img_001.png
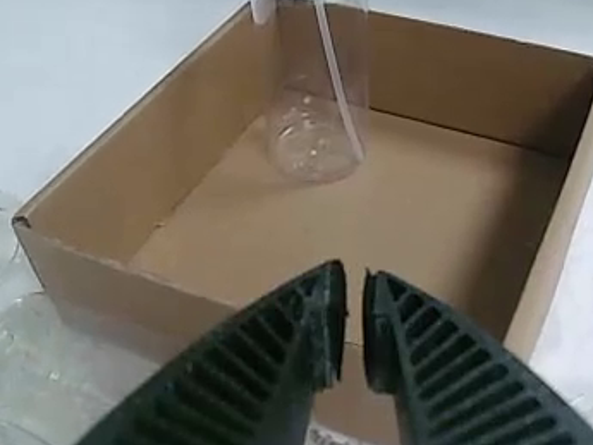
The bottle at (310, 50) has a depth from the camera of 0.277 m.
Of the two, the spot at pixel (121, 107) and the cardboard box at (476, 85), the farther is the spot at pixel (121, 107).
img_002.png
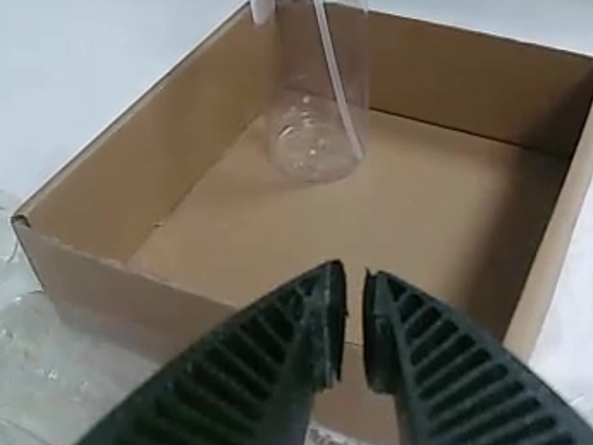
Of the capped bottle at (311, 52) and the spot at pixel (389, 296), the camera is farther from the capped bottle at (311, 52).
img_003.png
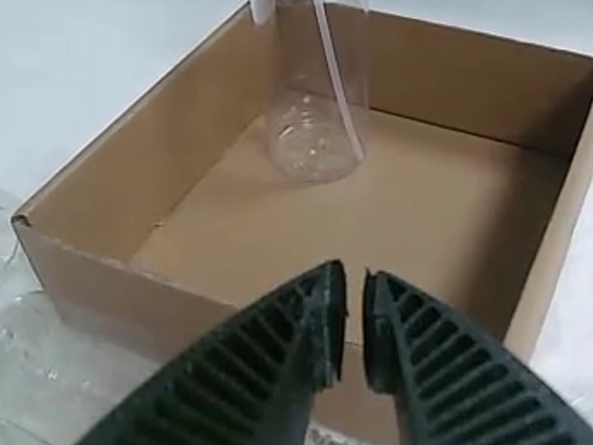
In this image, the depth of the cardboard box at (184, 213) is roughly 0.302 m.
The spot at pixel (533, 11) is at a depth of 0.394 m.
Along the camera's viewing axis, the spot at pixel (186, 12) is 0.424 m out.
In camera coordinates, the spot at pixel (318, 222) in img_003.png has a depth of 0.293 m.
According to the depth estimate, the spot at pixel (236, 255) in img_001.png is 0.285 m from the camera.
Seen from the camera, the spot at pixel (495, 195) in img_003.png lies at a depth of 0.294 m.
